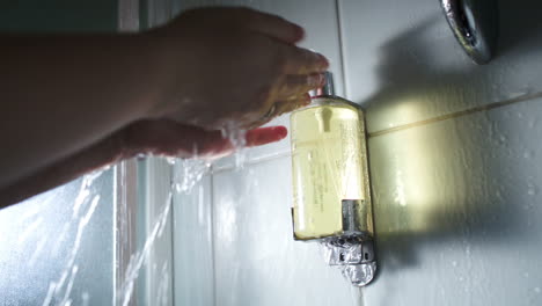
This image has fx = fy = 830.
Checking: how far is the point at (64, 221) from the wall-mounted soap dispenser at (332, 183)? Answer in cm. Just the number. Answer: 41.0
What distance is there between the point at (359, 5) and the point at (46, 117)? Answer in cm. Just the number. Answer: 42.2
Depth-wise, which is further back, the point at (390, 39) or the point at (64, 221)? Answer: point at (64, 221)
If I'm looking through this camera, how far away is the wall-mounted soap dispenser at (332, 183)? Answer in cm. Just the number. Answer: 81.6
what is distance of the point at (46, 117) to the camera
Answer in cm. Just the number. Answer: 57.3
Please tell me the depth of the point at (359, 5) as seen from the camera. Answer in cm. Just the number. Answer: 88.5
